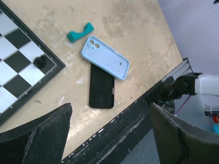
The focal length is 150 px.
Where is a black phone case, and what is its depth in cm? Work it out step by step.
Position in the image: (101, 88)
Opposite edges: (101, 108), (103, 69)
Span in the image = √((103 − 101)² + (108 − 69)²) = 39 px
Actual span ≈ 11.2 cm
Distance from the camera = focal length × actual span / span in the image = 150 × 11.2 / 39 = 43.1 cm
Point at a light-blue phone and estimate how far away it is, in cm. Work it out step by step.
Position in the image: (106, 57)
Opposite edges: (84, 44), (128, 71)
Span in the image = √((128 − 84)² + (71 − 44)²) = 52 px
Actual span ≈ 15.4 cm
Distance from the camera = focal length × actual span / span in the image = 150 × 15.4 / 52 = 44.4 cm
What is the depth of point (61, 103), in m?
0.354
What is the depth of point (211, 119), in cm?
80.5
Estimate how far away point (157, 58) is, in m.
0.627
